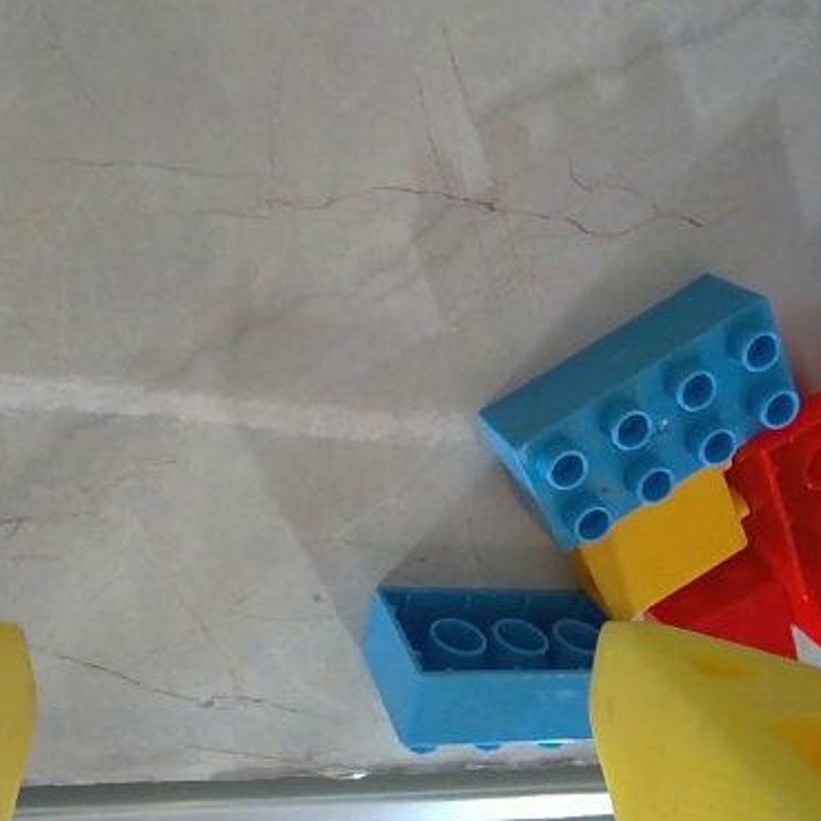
From the camera's view, if a tape measure were pulled out from the gripper to reach the blue lego at pixel (657, 403), which way would it extend, right or left?
right

To measure how far the blue lego at pixel (657, 403) is from the gripper, holding the tape's zero end at the gripper, which way would the tape run as seen from the camera, left or right?
right

